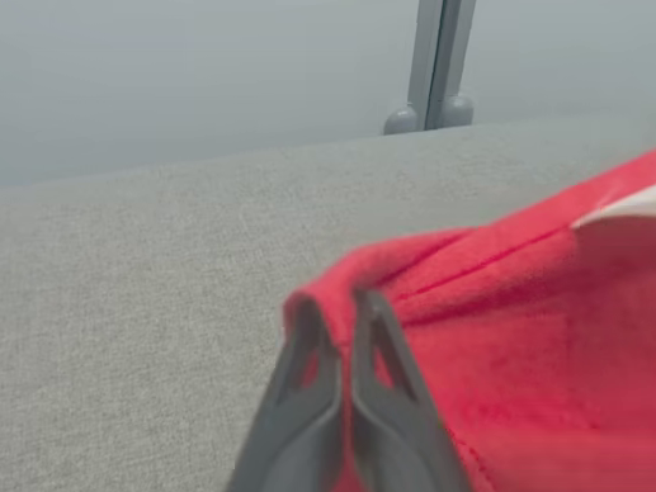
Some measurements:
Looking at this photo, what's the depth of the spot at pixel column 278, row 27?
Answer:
61.2 centimeters
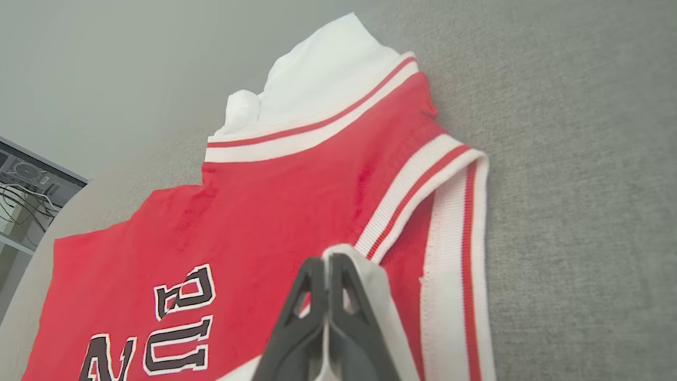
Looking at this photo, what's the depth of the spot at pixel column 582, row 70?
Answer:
15.1 centimeters
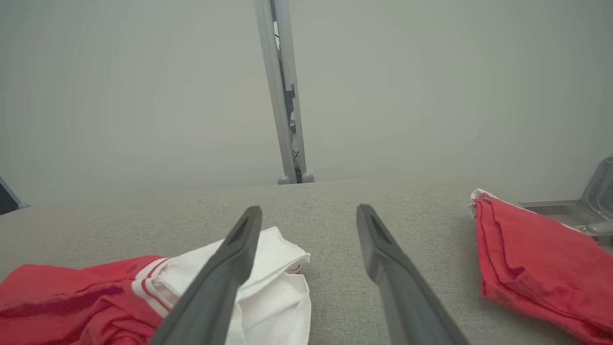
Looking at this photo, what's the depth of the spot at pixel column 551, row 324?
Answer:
18.9 centimeters
